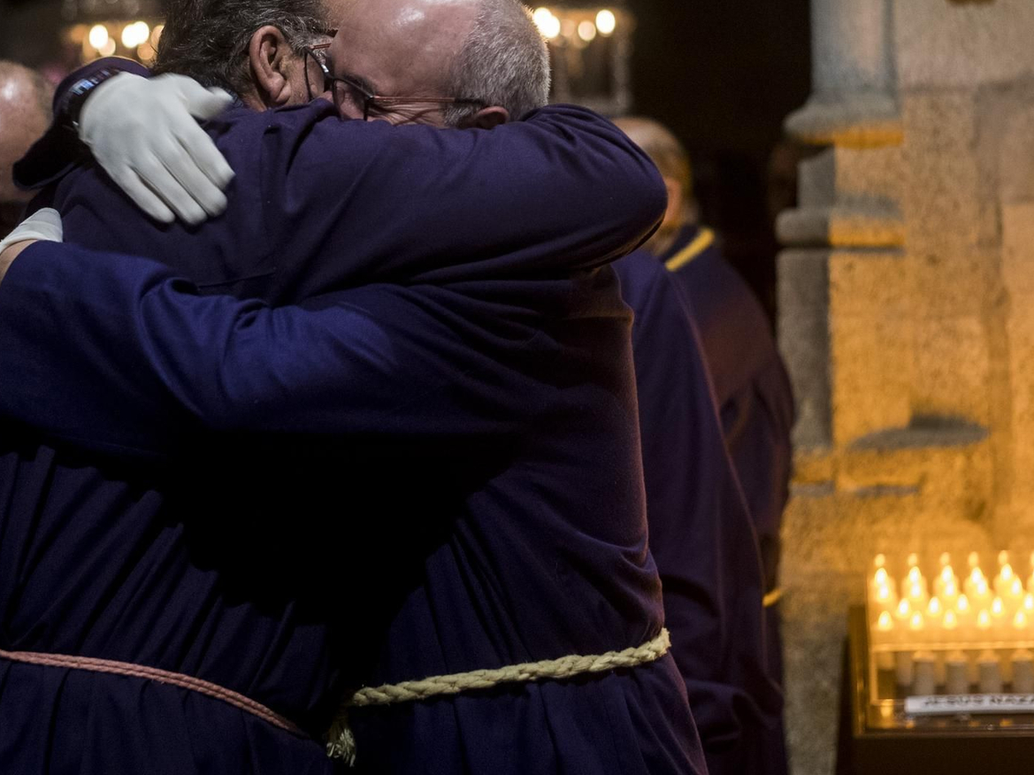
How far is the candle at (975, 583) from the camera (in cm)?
346.9
